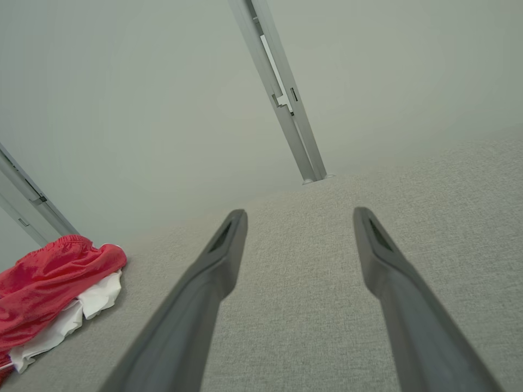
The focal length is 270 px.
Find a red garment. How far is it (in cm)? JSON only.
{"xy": [35, 287], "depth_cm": 34.1}
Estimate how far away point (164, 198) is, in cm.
93.8
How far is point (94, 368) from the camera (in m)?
0.29
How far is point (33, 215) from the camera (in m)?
0.99
